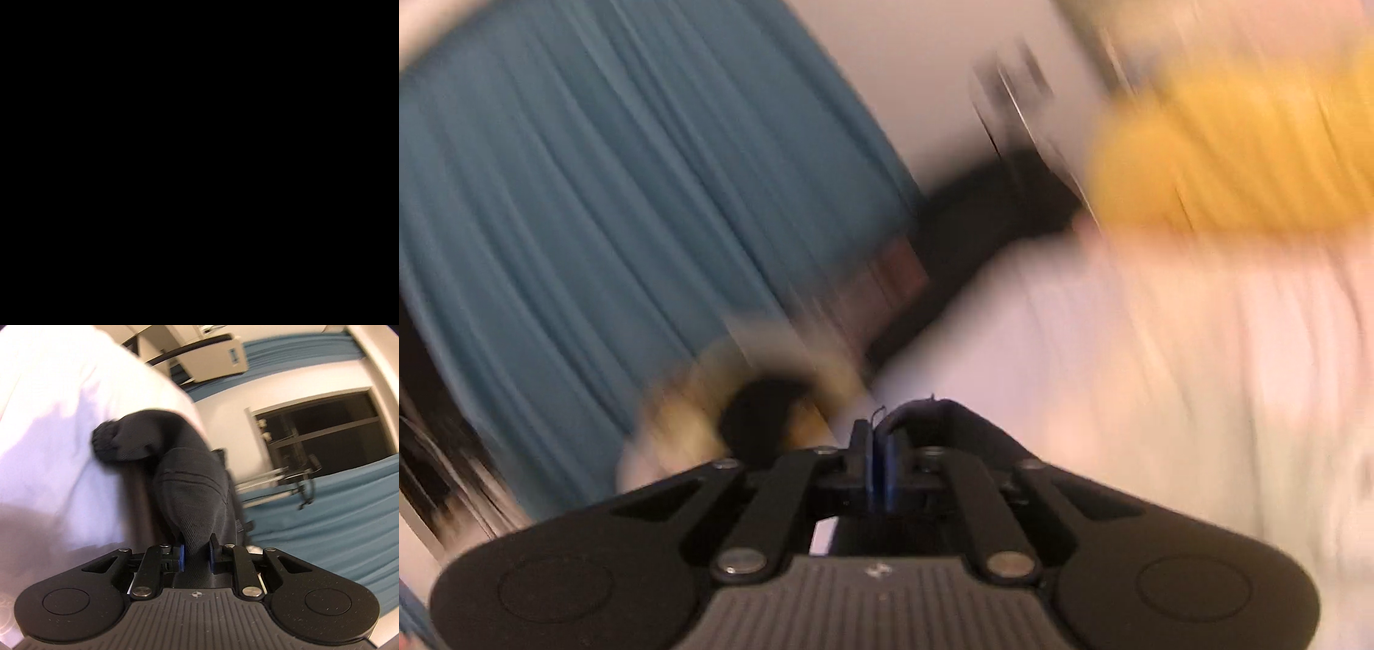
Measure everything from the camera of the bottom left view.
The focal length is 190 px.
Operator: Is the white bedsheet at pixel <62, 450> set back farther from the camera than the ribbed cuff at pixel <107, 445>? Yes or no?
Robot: no
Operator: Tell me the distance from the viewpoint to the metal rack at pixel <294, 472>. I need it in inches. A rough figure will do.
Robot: 41 in
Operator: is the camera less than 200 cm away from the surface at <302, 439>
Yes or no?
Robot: yes
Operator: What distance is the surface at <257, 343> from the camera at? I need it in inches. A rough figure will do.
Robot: 51 in
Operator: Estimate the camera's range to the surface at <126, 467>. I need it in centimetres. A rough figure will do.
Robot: 20 cm
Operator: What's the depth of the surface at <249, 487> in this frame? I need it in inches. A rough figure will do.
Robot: 50 in
